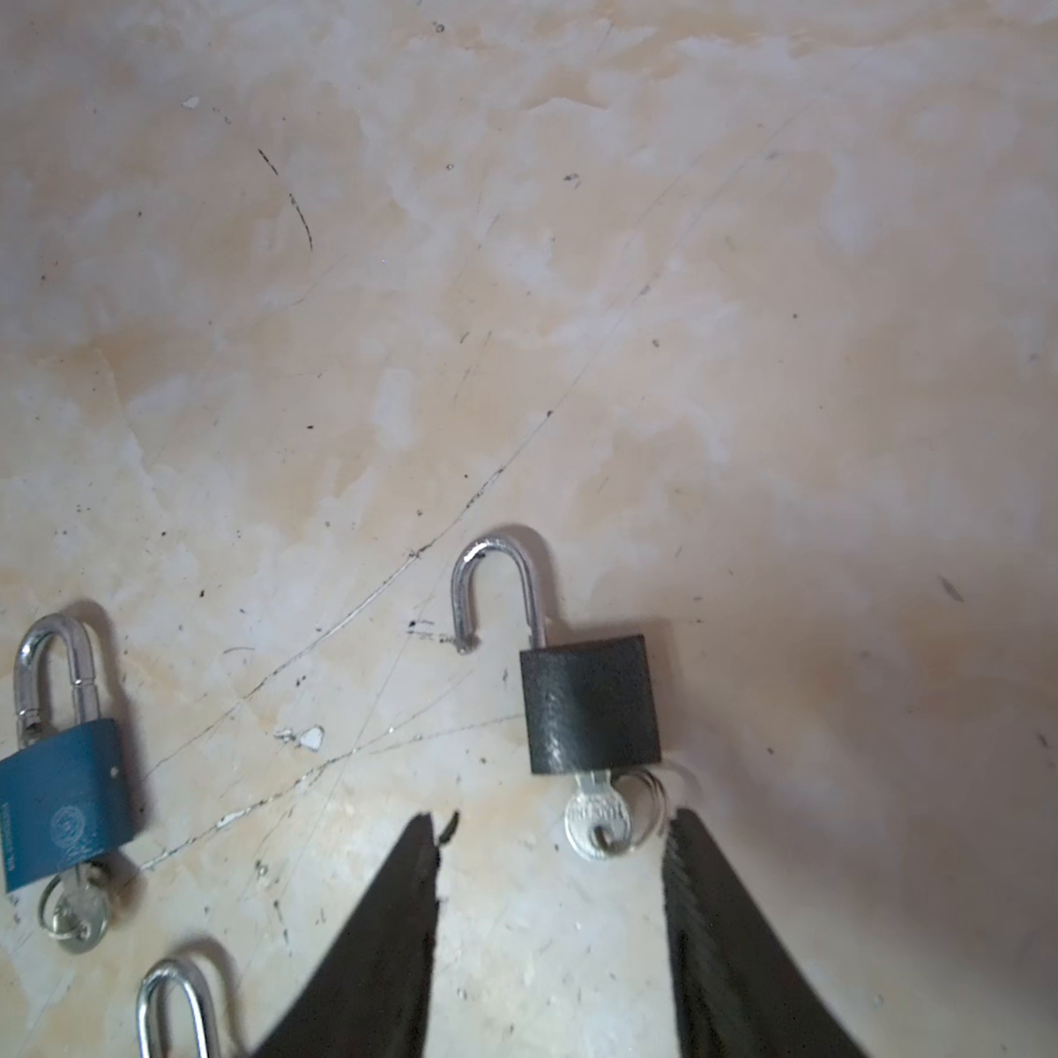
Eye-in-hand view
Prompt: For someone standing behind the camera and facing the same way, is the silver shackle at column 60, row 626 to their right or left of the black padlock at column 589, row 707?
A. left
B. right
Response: A

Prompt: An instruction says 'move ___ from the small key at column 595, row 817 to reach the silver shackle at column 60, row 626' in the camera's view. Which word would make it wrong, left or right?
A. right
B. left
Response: A

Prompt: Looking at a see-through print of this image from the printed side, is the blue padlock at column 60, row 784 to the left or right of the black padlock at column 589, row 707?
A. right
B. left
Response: B

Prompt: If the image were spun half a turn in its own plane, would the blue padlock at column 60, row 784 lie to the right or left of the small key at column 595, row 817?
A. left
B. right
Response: B

